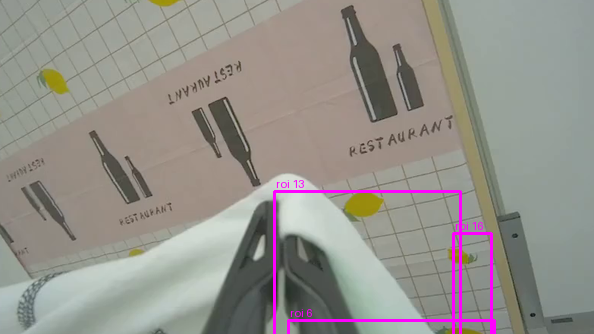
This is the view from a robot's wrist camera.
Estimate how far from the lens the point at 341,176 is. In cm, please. 68.7 cm
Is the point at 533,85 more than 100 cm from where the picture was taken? No
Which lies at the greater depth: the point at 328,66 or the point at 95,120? The point at 95,120
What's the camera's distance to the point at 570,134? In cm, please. 73.1 cm
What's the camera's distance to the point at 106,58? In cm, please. 72.2 cm
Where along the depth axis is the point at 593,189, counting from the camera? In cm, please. 75.9 cm
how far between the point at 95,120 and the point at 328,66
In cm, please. 52.1 cm
